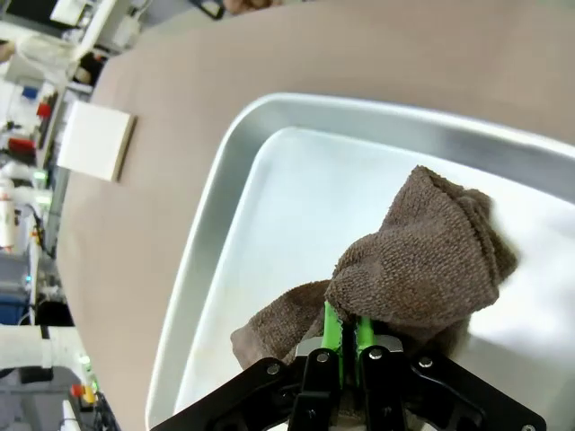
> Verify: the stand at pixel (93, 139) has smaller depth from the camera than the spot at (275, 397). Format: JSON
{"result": false}
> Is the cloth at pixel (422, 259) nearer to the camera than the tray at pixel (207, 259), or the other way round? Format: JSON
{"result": "cloth"}
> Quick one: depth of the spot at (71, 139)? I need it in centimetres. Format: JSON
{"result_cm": 42.2}
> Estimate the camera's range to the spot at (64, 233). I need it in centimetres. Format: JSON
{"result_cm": 73.4}
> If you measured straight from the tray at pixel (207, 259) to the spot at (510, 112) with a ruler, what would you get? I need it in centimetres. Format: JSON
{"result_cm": 23.0}
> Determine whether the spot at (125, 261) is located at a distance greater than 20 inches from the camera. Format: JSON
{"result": false}
